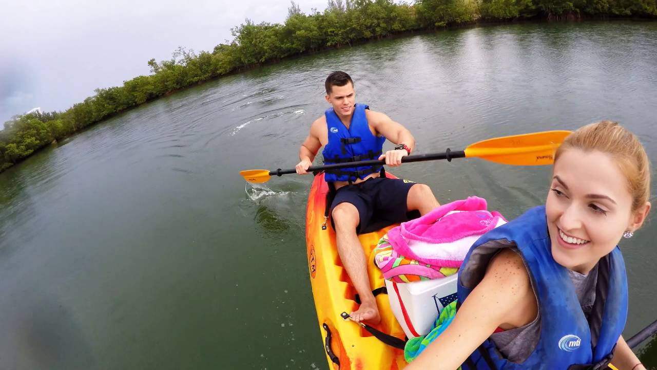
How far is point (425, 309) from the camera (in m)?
1.498
